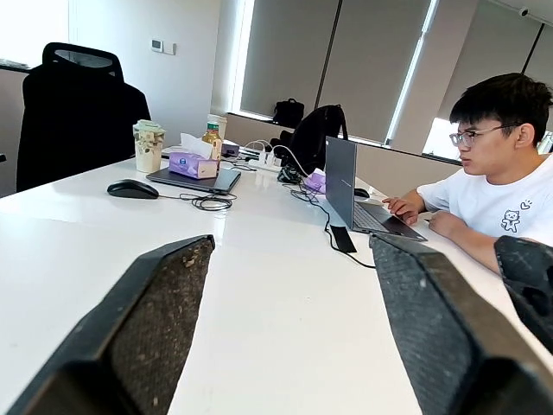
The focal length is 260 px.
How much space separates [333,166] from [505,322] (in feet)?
2.813

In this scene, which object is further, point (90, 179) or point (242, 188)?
point (242, 188)

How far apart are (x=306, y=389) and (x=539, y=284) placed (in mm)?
234

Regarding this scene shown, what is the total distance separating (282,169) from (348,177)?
440 mm

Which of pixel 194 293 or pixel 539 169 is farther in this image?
pixel 539 169

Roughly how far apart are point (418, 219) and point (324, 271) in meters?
0.719

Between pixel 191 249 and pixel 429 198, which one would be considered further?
pixel 429 198

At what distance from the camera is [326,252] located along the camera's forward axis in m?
0.566

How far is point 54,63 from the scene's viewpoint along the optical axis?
1.113m

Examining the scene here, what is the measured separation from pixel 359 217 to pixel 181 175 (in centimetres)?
58.2

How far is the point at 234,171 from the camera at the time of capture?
103.3 cm

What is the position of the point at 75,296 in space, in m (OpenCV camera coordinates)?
(-0.245, 0.084, 0.306)

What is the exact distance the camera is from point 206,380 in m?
0.245

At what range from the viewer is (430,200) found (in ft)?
3.453

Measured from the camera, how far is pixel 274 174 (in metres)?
1.255

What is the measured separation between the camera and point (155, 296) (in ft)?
0.207

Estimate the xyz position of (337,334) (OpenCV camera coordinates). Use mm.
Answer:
(67, 143, 343)

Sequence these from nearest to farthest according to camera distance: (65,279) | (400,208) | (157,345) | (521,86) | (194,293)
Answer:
(157,345)
(194,293)
(65,279)
(521,86)
(400,208)

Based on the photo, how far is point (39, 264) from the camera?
34.3 centimetres

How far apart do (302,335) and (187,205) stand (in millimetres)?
460

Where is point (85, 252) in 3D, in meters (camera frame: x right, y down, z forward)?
(-0.297, 0.040, 0.389)

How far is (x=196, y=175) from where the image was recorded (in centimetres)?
81.3

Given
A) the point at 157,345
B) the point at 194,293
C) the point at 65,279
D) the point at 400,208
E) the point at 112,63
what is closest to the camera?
the point at 157,345
